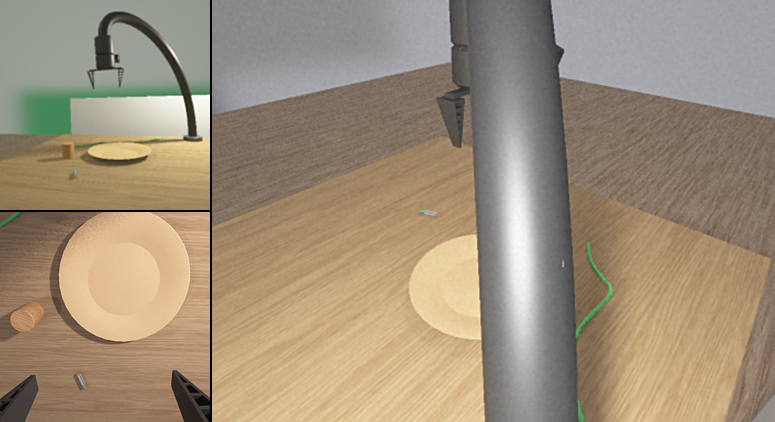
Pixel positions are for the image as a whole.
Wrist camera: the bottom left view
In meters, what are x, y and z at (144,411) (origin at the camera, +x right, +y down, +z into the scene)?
(0.103, 0.249, 0.471)

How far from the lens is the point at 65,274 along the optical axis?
338mm

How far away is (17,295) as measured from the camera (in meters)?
0.370

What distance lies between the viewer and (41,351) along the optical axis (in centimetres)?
41.2

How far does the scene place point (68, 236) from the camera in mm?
333

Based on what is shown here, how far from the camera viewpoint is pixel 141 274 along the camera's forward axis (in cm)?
35.0

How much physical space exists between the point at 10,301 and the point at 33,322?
3.46 inches

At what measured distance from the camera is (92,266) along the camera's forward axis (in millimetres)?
346

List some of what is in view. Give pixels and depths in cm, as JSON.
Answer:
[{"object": "battery", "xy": [81, 381], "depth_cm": 42.7}, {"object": "cylinder", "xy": [27, 317], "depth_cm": 32.6}, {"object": "plate", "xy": [124, 274], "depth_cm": 35.1}]

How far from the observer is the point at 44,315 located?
1.260 ft

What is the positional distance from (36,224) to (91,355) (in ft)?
0.920

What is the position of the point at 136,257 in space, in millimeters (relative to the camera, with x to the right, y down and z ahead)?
(59, -110, 340)

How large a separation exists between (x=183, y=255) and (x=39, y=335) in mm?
329

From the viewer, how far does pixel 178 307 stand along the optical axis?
355 mm

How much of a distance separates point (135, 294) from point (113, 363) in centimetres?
17.1
